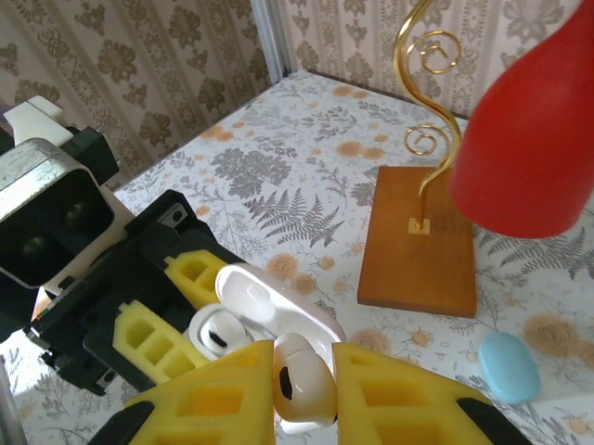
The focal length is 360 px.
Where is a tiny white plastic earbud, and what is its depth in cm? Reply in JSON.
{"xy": [303, 389], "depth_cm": 8.1}
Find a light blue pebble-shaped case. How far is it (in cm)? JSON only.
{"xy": [506, 362], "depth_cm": 31.2}
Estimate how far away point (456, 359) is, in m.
0.347
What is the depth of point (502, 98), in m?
0.197
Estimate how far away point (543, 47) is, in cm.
18.4
